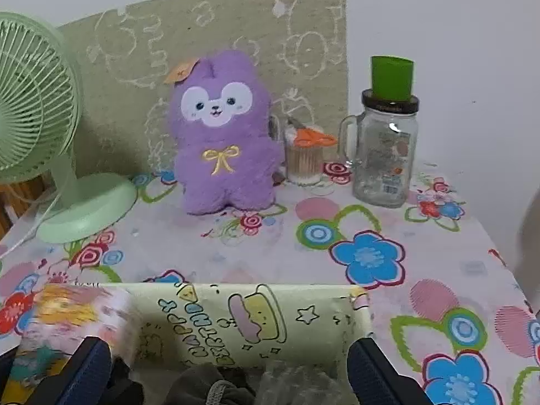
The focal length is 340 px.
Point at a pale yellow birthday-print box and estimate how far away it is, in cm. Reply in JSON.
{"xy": [220, 324], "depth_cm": 21.2}
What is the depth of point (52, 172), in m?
0.43
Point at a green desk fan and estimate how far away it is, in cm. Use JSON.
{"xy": [3, 79], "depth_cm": 25.9}
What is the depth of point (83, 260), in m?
0.40
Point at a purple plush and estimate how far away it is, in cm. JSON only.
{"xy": [226, 157], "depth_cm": 39.9}
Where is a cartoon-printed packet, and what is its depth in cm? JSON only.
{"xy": [67, 314], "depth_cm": 13.3}
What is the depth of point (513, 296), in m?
0.26
